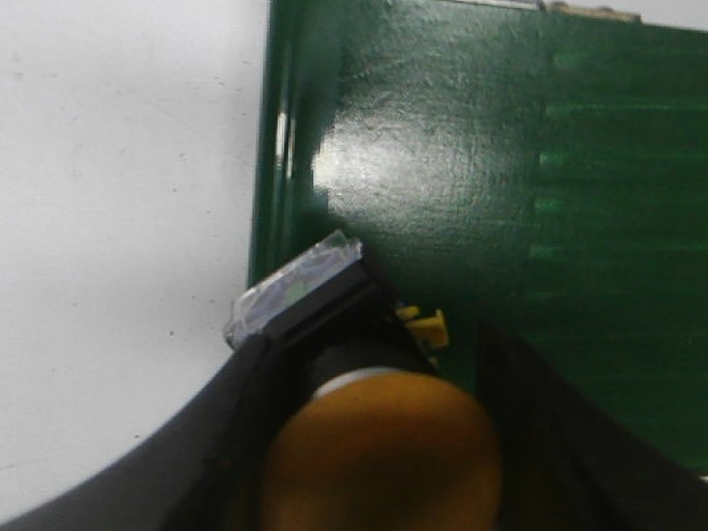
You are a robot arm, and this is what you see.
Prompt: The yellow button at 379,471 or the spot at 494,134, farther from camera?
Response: The spot at 494,134, it's more distant.

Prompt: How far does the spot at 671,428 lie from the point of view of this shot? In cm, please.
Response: 22.0 centimeters.

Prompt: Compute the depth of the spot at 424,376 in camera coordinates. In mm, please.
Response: I'd estimate 106 millimeters.

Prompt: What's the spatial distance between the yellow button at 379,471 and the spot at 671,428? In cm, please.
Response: Estimated: 15.8 centimeters.

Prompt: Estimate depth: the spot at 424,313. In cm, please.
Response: 20.5 centimeters or so.

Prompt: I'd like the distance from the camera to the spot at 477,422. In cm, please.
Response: Depth: 10.4 centimeters.

